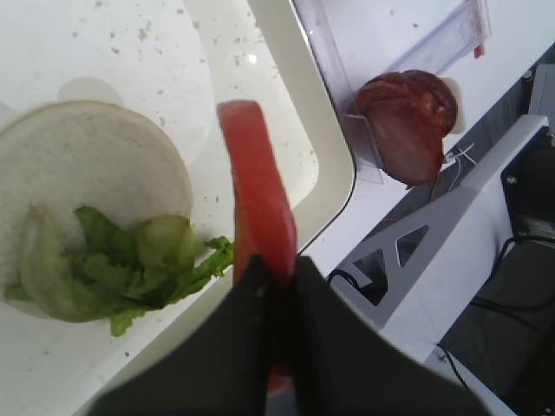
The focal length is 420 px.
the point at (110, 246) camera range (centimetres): 18.3
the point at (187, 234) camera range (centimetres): 20.5
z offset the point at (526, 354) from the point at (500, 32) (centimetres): 213.6
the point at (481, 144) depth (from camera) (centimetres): 159.1
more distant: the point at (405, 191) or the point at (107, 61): point at (405, 191)
